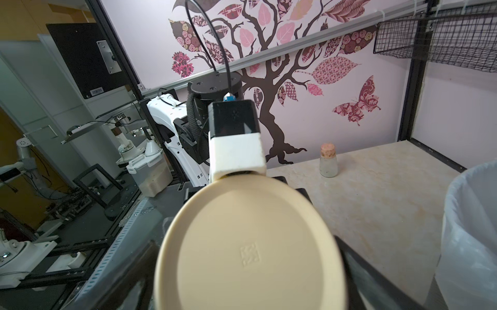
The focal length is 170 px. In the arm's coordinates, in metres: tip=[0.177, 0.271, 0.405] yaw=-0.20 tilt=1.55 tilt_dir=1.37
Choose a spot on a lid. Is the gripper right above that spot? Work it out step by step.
Lid: pixel (249, 253)
Going straight down, the gripper lands at: (243, 248)
Error right in the image ~ 0.006 m
Error up in the image ~ -0.015 m
Image right, in the arm's axes = (cos(yaw), sin(yaw)) = (cos(-0.20), sin(-0.20)) = (0.980, -0.199)
Image up, in the arm's axes = (-sin(yaw), cos(yaw)) = (0.199, 0.980)
Move = error right * image right + error up * image up = 0.006 * (0.980, -0.199) + (-0.015) * (0.199, 0.980) = (0.003, -0.016) m
New position = tip + move = (0.177, 0.271) + (0.003, -0.016) = (0.180, 0.255) m
Length of the move = sqrt(0.003**2 + (-0.016)**2) = 0.016 m
Lined up (within 0.02 m)? 0.016 < 0.02, so yes
